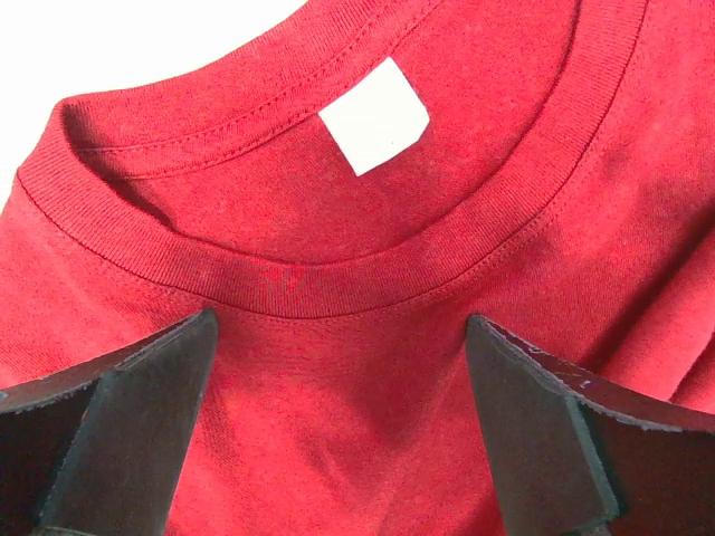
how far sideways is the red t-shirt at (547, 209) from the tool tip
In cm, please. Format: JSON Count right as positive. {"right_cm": 6.6}
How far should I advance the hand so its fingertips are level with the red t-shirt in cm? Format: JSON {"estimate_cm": 2.2}
